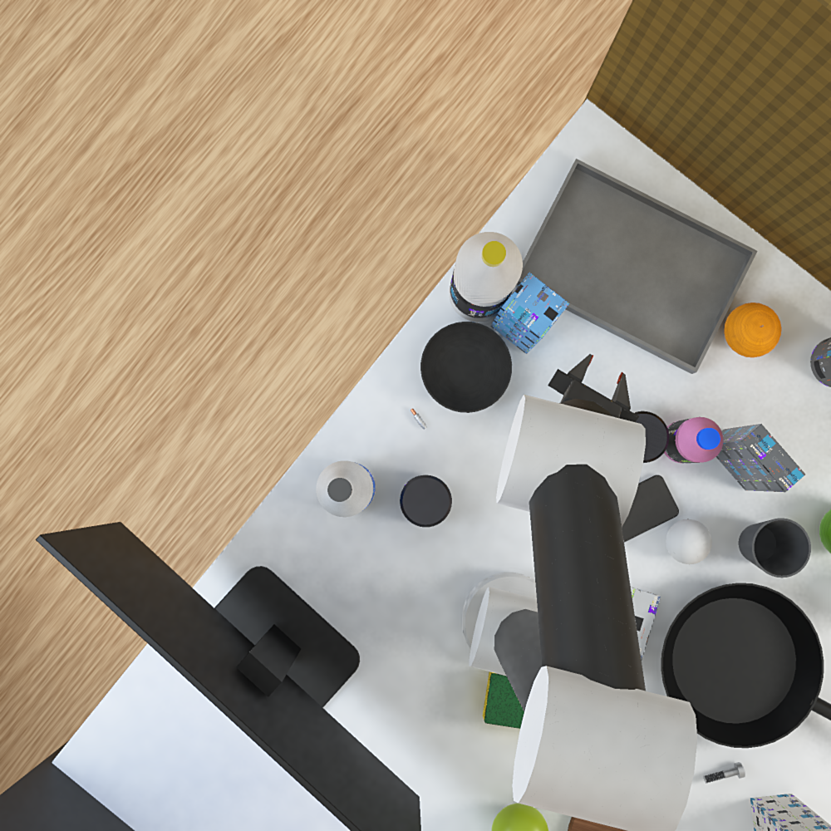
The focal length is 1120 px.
Q: Where along the depth axis is the bottle near (694, 440), counting from the camera in centimetres? Roughly is fine. Write numbers in words.
A: one hundred fifty-seven centimetres
Q: What's the range from the camera to point (503, 185) in centimetres? Roughly is fine. Write numbers in words.
A: two hundred sixty-one centimetres
Q: Any idea how far point (503, 185) is from the can near (425, 501) in centimetres? Roughly is fine. Write numbers in words.
A: one hundred twenty-three centimetres
Q: Less than 74 centimetres between the lens and the bolt near (726, 774)?
A: no
Q: Work out how far the tray near (637, 266) is from the camera's viewpoint. Measure in centimetres. Roughly is fine. Write numbers in words.
A: one hundred seventy-two centimetres
